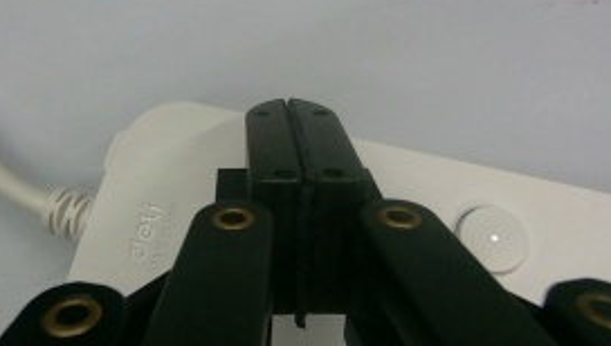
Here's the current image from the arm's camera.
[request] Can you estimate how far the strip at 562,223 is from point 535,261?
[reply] approx 11 millimetres
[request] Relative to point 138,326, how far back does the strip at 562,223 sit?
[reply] Around 57 millimetres deeper.
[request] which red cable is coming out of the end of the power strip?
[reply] The cable there is white, not red.
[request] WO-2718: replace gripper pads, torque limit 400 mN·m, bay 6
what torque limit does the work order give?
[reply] 400 mN·m
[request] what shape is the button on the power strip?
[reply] round
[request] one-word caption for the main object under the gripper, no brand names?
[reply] Electrical
